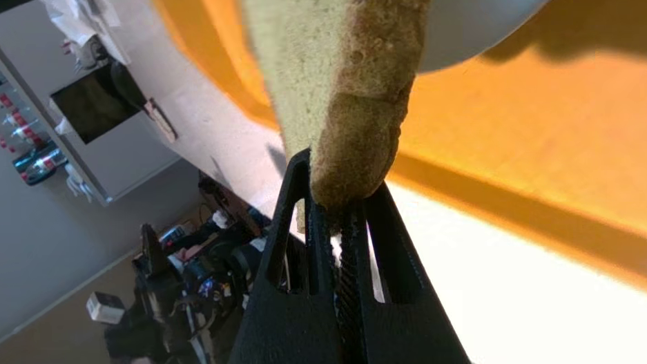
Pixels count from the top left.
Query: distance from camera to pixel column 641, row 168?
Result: 12.7 centimeters.
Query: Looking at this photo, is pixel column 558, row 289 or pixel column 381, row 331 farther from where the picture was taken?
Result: Pixel column 558, row 289.
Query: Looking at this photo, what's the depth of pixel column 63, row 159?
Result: 169.0 centimeters.
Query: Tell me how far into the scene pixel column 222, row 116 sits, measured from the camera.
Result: 47.5 centimeters.
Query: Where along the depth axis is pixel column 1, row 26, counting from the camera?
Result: 134.6 centimeters.
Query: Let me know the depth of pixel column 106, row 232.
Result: 190.8 centimeters.
